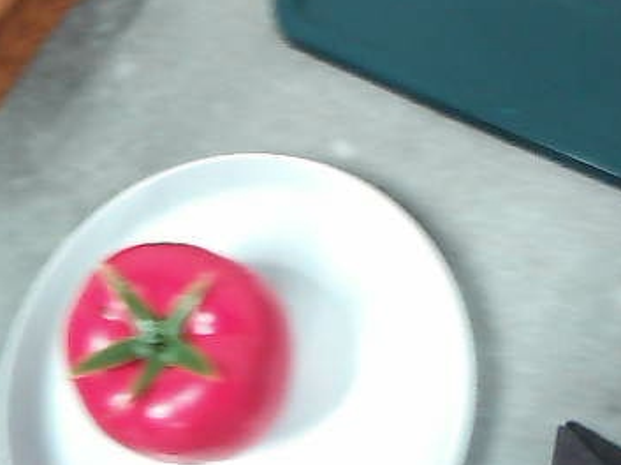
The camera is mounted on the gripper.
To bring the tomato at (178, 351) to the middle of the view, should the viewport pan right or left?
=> left
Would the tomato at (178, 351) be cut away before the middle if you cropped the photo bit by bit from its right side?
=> no
